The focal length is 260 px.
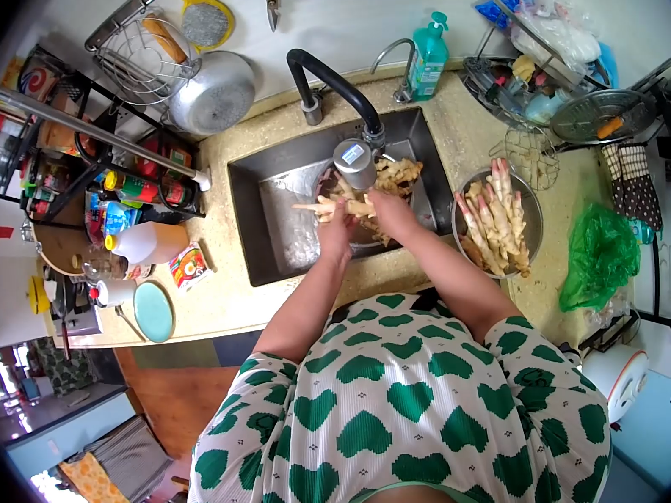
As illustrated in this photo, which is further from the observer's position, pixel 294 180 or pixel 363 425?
pixel 294 180

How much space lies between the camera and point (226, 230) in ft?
2.148

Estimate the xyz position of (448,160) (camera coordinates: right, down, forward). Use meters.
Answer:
(0.286, -0.229, 0.589)

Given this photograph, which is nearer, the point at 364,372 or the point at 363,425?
the point at 363,425

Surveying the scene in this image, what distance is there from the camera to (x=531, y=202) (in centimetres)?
61.6

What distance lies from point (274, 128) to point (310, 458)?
70.6 centimetres

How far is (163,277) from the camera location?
2.240 feet

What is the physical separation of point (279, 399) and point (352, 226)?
398mm

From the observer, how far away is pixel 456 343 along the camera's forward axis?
27.8cm

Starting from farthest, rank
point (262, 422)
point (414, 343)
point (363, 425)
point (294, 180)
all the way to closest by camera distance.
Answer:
point (294, 180) > point (414, 343) > point (262, 422) > point (363, 425)

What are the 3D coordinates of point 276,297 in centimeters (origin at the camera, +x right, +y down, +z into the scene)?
(-15.0, 11.7, 64.4)

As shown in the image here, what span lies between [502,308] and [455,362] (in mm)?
157

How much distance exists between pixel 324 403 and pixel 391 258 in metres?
0.439

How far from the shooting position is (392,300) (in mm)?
468

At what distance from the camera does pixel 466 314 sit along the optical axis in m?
0.359

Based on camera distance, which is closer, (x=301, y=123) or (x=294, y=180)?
(x=301, y=123)

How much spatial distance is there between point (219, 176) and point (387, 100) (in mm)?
506

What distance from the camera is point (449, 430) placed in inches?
6.66

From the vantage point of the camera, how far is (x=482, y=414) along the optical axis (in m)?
0.170

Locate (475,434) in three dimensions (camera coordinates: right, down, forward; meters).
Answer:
(0.113, 0.155, 0.155)

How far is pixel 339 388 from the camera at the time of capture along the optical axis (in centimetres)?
23.1

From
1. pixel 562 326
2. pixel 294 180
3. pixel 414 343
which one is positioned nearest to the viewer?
pixel 414 343

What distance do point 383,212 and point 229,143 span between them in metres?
0.492
